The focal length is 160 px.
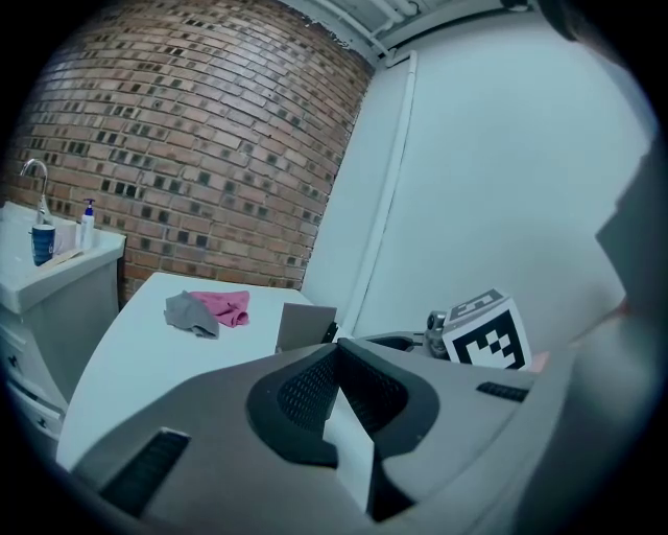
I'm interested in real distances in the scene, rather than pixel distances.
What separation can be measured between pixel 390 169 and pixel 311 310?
1.771ft

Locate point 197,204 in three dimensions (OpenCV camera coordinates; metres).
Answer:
(-0.521, -0.240, 0.463)

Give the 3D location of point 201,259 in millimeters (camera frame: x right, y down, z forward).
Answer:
(-533, -32, 521)

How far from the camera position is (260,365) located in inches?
2.74

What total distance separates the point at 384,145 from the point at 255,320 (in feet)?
2.621

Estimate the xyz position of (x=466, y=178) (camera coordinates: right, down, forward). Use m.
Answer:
(0.360, -0.247, 0.326)

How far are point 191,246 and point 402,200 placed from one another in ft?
2.589

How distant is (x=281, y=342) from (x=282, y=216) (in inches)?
24.45

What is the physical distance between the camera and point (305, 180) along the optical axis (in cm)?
69.7

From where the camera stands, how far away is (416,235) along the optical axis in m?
0.420

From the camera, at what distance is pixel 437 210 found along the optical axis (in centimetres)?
38.2

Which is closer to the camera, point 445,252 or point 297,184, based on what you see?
point 445,252

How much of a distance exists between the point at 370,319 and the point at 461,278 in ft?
0.953

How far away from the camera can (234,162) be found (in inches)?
19.54

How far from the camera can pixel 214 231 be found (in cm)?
52.9

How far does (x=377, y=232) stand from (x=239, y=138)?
66.5 centimetres

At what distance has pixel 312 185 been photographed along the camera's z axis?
72.6cm

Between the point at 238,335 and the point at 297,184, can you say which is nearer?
the point at 238,335

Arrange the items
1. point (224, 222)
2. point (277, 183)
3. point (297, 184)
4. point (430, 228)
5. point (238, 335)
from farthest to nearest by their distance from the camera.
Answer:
point (297, 184), point (277, 183), point (224, 222), point (430, 228), point (238, 335)

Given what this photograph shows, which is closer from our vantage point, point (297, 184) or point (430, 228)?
point (430, 228)

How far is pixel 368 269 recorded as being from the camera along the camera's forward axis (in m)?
0.501

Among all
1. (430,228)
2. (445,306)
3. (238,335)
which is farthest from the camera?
(430,228)

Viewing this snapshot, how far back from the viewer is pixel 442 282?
1.155 ft
